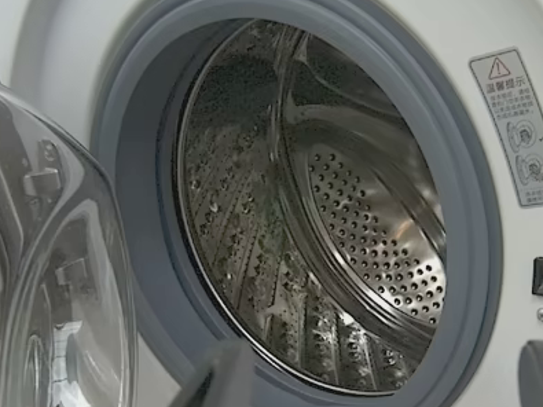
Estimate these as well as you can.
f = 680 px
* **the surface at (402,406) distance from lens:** 0.42 m
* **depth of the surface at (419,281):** 0.77 m
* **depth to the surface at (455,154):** 0.36 m
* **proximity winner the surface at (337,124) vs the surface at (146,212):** the surface at (146,212)
